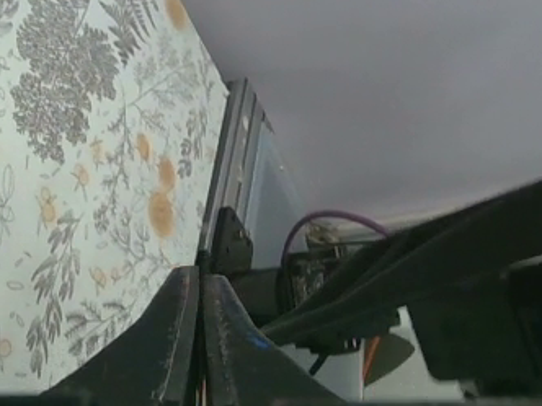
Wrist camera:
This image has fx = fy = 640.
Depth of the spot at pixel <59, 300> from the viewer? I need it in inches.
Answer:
14.7in.
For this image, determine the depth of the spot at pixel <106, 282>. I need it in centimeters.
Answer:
42.3cm.
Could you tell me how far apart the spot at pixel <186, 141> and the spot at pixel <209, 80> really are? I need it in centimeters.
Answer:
10.3cm.
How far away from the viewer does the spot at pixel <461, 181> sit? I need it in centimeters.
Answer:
84.7cm.
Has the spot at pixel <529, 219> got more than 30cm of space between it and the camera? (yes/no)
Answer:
No.
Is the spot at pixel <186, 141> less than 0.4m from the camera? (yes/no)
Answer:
No.
